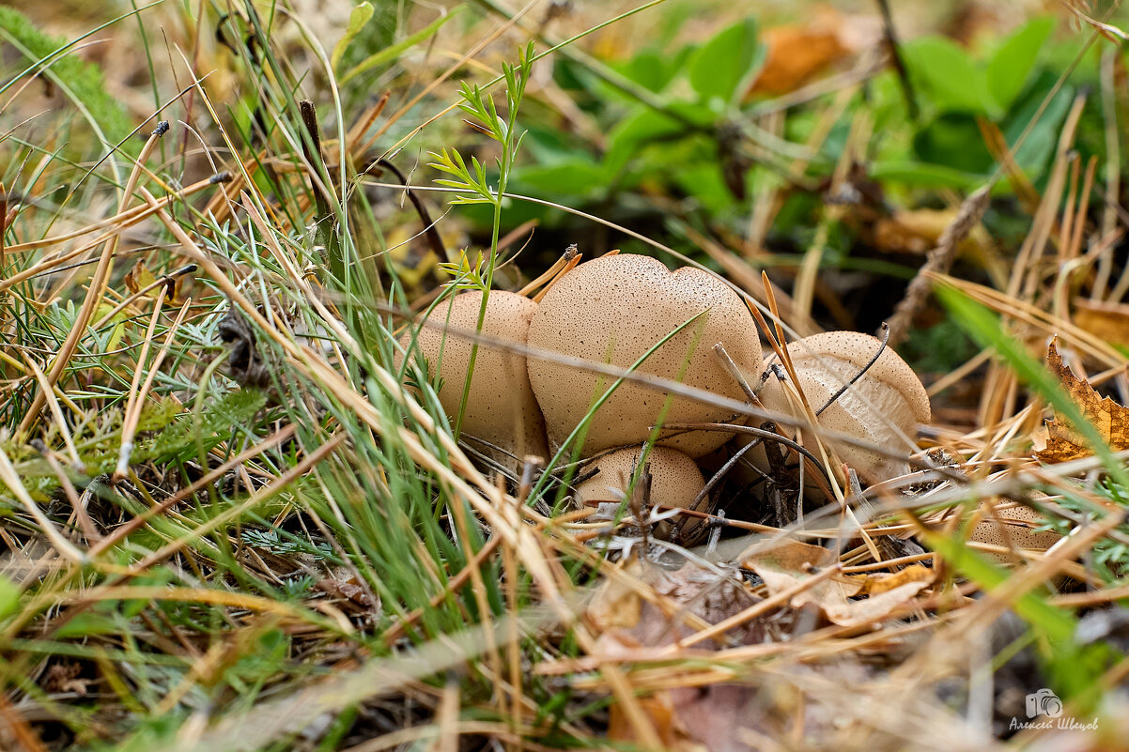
The real-world length of the mushroom cluster @ (637, 406) comes to approximately four inches.
Judging from the image, the thin stick @ (860, 371) is about one inch long.
The Euclidean distance from the speckled mushroom cap @ (624, 335) to the thin stick @ (860, 371) measures two inches.
The picture puts the thin stick @ (860, 371) at a depth of nine inches.
